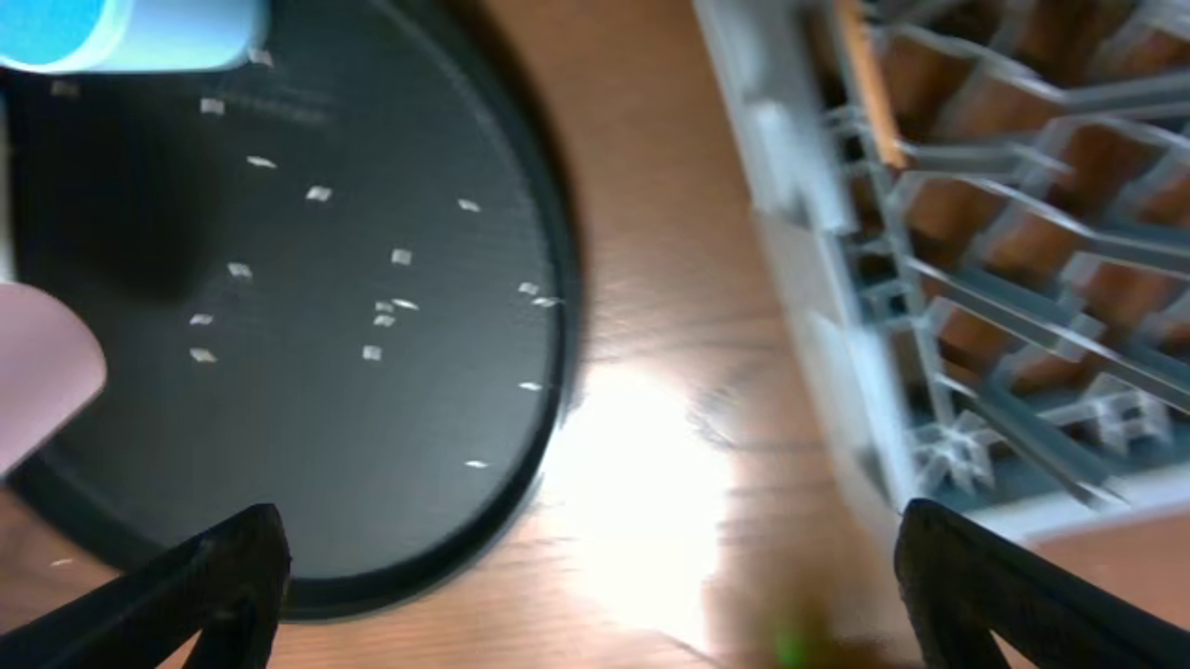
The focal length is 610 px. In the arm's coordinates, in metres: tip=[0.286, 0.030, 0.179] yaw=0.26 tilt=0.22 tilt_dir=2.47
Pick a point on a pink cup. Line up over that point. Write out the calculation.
Pink cup: pixel (51, 355)
Spot straight below the gripper: (648, 305)
Offset right in the image ≈ -0.228 m
Offset up in the image ≈ -0.010 m
Image right, in the arm's axes = (cos(yaw), sin(yaw)) = (cos(0.26), sin(0.26)) = (0.966, 0.257)
Image up, in the arm's axes = (-sin(yaw), cos(yaw)) = (-0.257, 0.966)
Move = offset right × image right + offset up × image up = -0.228 × (0.966, 0.257) + (-0.010) × (-0.257, 0.966) = (-0.218, -0.068) m
Goal = tip + move = (0.286, 0.030) + (-0.218, -0.068) = (0.068, -0.038) m
Length of the move = √((-0.218)² + (-0.068)²) = 0.228 m
Lined up already (within 0.02 m)? 0.228 ≥ 0.02, so no
